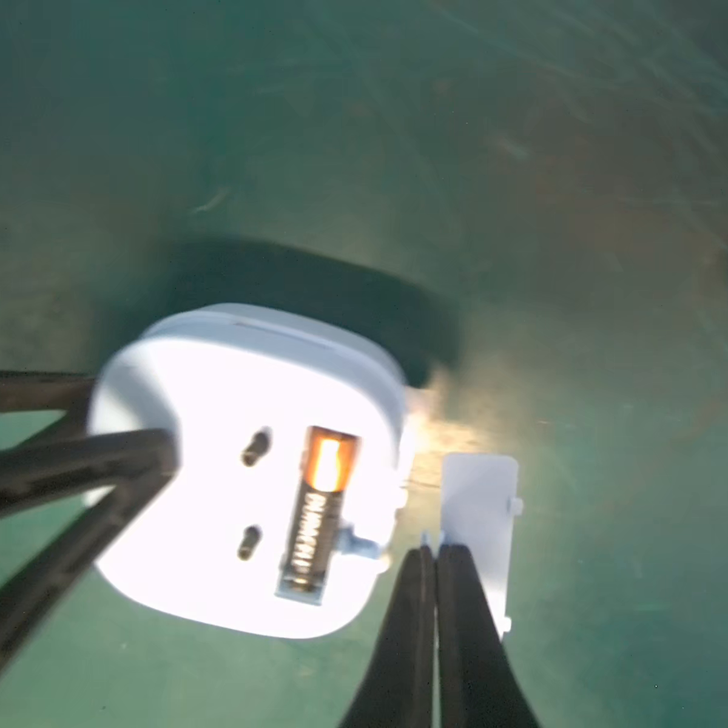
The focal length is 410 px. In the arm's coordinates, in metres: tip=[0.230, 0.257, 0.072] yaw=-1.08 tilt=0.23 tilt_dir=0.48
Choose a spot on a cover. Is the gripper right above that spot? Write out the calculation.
Cover: pixel (481, 504)
Where the gripper would land: (433, 442)
Error right in the image ≈ 0.009 m
Error up in the image ≈ 0.015 m (measured in the arm's xy plane; from this camera angle, the point appears below the landing spot)
Image right, in the arm's axes = (cos(yaw), sin(yaw)) = (cos(-1.08), sin(-1.08)) = (0.471, -0.882)
Image up, in the arm's axes = (-sin(yaw), cos(yaw)) = (0.882, 0.471)
Move = error right × image right + error up × image up = 0.009 × (0.471, -0.882) + 0.015 × (0.882, 0.471) = (0.017, -0.001) m
Target = tip + move = (0.230, 0.257) + (0.017, -0.001) = (0.247, 0.256) m
Length of the move = √(0.017² + (-0.001)²) = 0.017 m
Lined up (within 0.02 m)? 0.017 < 0.02, so yes
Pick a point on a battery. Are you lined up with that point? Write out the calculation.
Battery: pixel (318, 504)
Where the gripper would land: (433, 442)
Error right in the image ≈ -0.034 m
Error up in the image ≈ 0.002 m
Image right, in the arm's axes = (cos(yaw), sin(yaw)) = (cos(-1.08), sin(-1.08)) = (0.471, -0.882)
Image up, in the arm's axes = (-sin(yaw), cos(yaw)) = (0.882, 0.471)
Move = error right × image right + error up × image up = -0.034 × (0.471, -0.882) + 0.002 × (0.882, 0.471) = (-0.014, 0.031) m
Target = tip + move = (0.230, 0.257) + (-0.014, 0.031) = (0.216, 0.288) m
Length of the move = √((-0.014)² + 0.031²) = 0.034 m
Lined up (within 0.02 m)? 0.034 ≥ 0.02, so no
